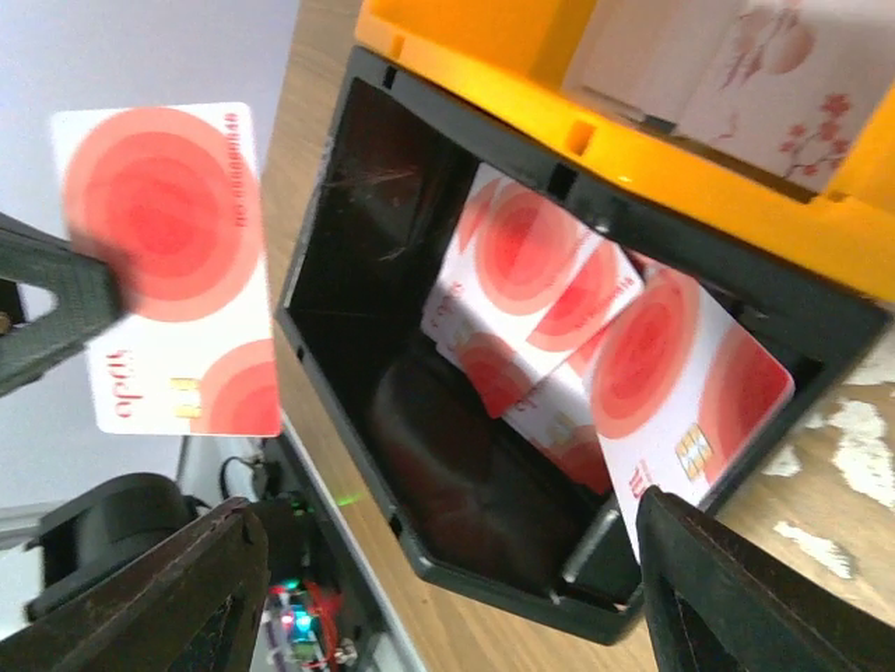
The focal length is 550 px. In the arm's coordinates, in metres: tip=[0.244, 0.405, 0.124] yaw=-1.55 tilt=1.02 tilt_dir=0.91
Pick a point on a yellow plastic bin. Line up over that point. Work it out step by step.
Yellow plastic bin: pixel (501, 55)
Where the gripper would land: (649, 487)
Offset right in the image ≈ -0.069 m
Offset up in the image ≈ 0.157 m
Image right, in the arm's axes = (cos(yaw), sin(yaw)) = (cos(-1.55), sin(-1.55)) = (0.021, -1.000)
Image up, in the arm's axes = (-sin(yaw), cos(yaw)) = (1.000, 0.021)
Move = offset right * image right + offset up * image up = -0.069 * (0.021, -1.000) + 0.157 * (1.000, 0.021) = (0.156, 0.072) m
New position = tip + move = (0.244, 0.405) + (0.156, 0.072) = (0.400, 0.477) m
Length of the move = sqrt(0.156^2 + 0.072^2) = 0.172 m
Lined up before moving (within 0.02 m)? 0.172 >= 0.02, so no
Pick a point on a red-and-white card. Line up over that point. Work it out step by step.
Red-and-white card: pixel (160, 181)
Where the gripper would land: (649, 487)
Offset right in the image ≈ -0.068 m
Offset up in the image ≈ 0.076 m
Image right, in the arm's axes = (cos(yaw), sin(yaw)) = (cos(-1.55), sin(-1.55)) = (0.021, -1.000)
Image up, in the arm's axes = (-sin(yaw), cos(yaw)) = (1.000, 0.021)
Move = offset right * image right + offset up * image up = -0.068 * (0.021, -1.000) + 0.076 * (1.000, 0.021) = (0.075, 0.070) m
New position = tip + move = (0.244, 0.405) + (0.075, 0.070) = (0.319, 0.475) m
Length of the move = sqrt(0.075^2 + 0.070^2) = 0.103 m
Lined up before moving (within 0.02 m)? 0.103 >= 0.02, so no
